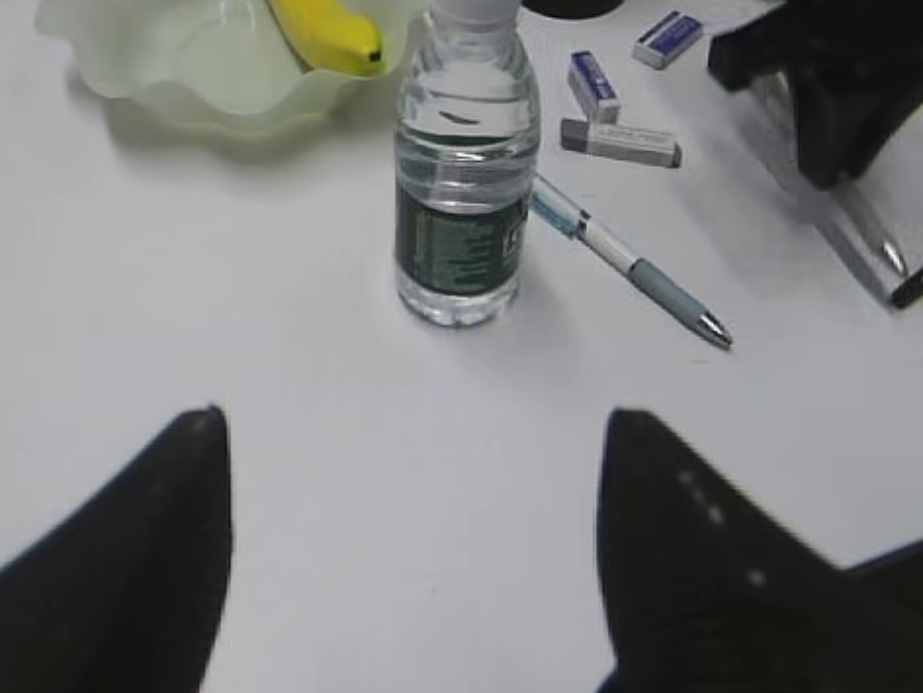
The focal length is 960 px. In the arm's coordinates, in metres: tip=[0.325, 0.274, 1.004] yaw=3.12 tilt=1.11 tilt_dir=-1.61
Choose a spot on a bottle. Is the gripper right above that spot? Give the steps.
Bottle: at (466, 128)
Going straight down, the gripper lands: below the picture
Error right in the picture ≈ 0.028 m
Error up in the picture ≈ 0.208 m
Picture right, in the arm's axes = (cos(yaw), sin(yaw)) = (cos(3.12), sin(3.12)) = (-1.000, 0.022)
Picture up, in the arm's axes = (-sin(yaw), cos(yaw)) = (-0.022, -1.000)
Move = error right × picture right + error up × picture up = 0.028 × (-1.000, 0.022) + 0.208 × (-0.022, -1.000) = (-0.033, -0.207) m
Goal = tip + move = (0.325, 0.274) + (-0.033, -0.207) = (0.292, 0.067) m
Length of the move = √((-0.033)² + (-0.207)²) = 0.210 m
Lined up (within 0.02 m)? 0.210 ≥ 0.02, so no
